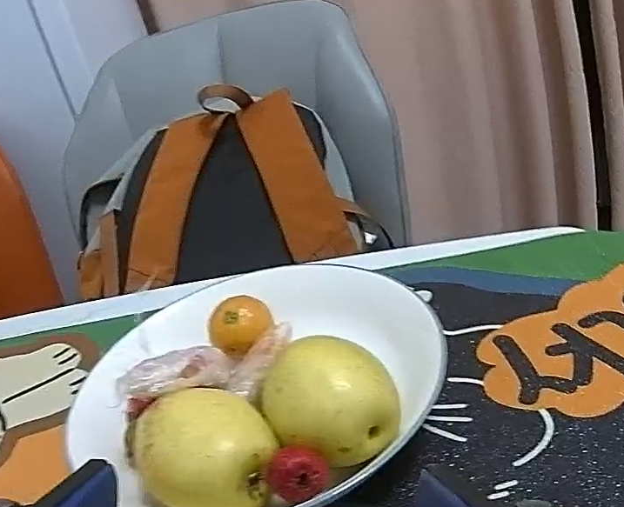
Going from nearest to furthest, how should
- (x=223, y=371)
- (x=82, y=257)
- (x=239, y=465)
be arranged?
1. (x=239, y=465)
2. (x=223, y=371)
3. (x=82, y=257)

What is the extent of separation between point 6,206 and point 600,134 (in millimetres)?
1343

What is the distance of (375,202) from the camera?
0.75m

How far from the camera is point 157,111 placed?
0.86m

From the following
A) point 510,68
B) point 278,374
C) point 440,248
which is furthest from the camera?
point 510,68

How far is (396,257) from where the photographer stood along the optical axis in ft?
1.57

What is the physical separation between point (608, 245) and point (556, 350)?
0.394ft

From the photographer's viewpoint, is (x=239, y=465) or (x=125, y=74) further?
(x=125, y=74)

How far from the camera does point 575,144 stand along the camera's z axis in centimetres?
148.0

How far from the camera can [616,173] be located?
1512 mm

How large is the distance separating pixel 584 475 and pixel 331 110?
1.899ft

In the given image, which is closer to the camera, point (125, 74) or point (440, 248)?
point (440, 248)

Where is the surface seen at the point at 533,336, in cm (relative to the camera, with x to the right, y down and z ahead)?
(13.0, 4.6, 36.2)

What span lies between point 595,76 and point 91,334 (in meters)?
1.37

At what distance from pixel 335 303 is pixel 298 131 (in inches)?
14.96

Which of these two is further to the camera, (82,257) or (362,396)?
(82,257)

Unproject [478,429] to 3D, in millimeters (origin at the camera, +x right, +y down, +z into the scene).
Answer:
(85, 87, 311)

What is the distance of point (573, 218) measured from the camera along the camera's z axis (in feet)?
5.23

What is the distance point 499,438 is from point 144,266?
1.680ft

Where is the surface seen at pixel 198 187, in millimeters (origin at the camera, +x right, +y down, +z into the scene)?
(-131, -78, 749)

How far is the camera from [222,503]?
10.04 inches

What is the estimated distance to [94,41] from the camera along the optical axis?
1082mm

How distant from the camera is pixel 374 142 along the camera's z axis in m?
0.74
